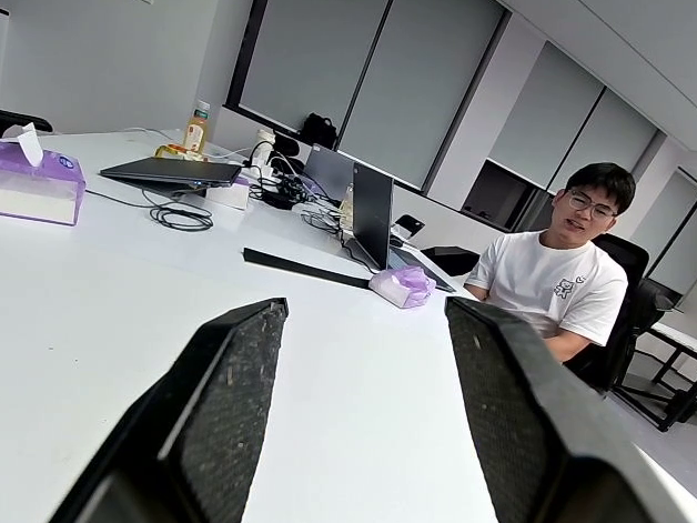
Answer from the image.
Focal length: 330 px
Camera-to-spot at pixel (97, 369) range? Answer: About 0.258 metres.
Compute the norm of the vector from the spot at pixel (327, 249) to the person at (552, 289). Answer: About 0.789 metres.
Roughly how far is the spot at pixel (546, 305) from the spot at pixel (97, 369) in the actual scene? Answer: About 1.222 metres.
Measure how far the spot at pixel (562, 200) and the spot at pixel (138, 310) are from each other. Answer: About 1.178 metres.
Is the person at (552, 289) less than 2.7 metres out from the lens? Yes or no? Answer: Yes.
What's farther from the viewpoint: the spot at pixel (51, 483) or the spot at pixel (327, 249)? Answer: The spot at pixel (327, 249).
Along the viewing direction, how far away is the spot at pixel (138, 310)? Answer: About 0.343 metres.
